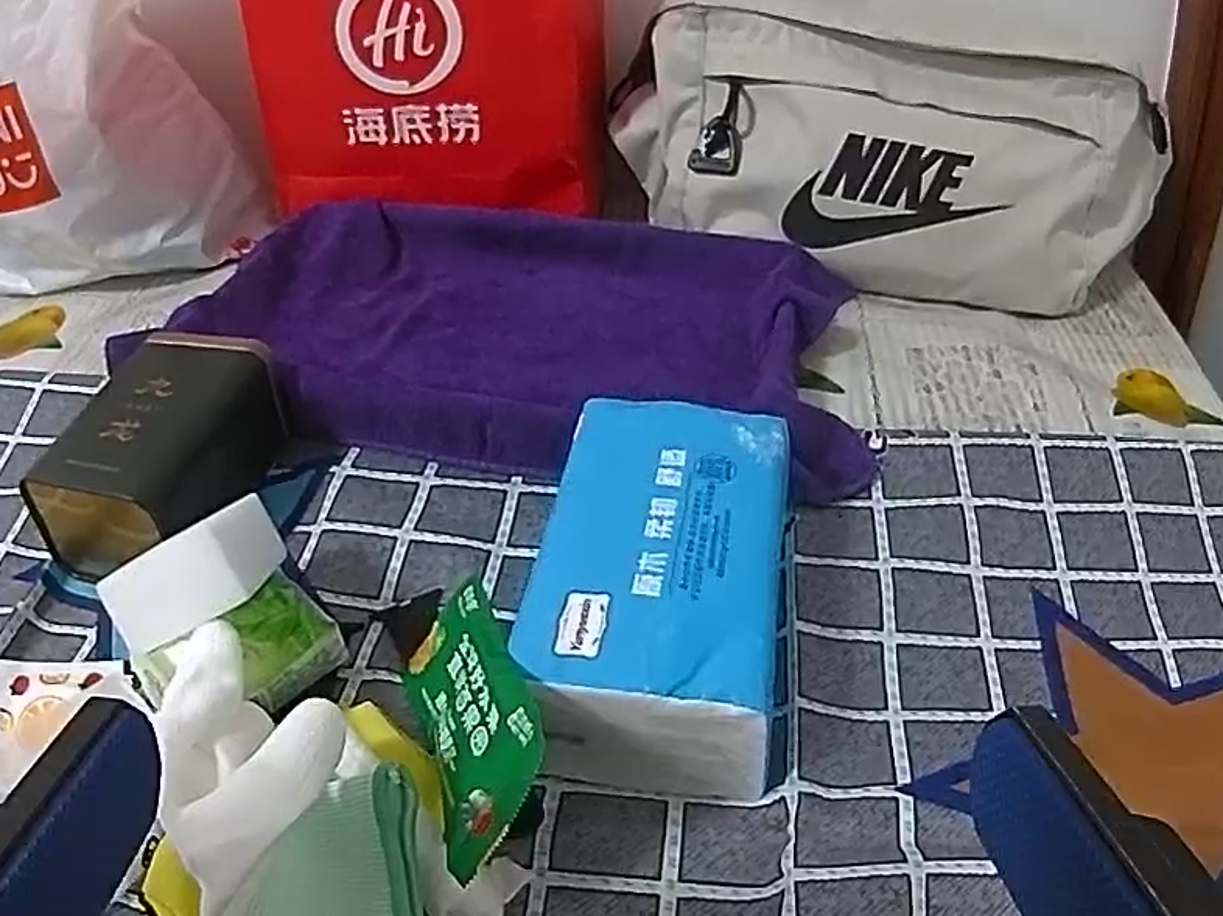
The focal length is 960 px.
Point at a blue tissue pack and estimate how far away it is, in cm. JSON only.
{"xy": [654, 607], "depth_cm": 31.3}
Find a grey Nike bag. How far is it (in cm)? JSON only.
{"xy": [948, 150], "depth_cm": 53.9}
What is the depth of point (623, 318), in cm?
56.9
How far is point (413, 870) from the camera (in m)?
0.258
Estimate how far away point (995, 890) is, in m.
0.263
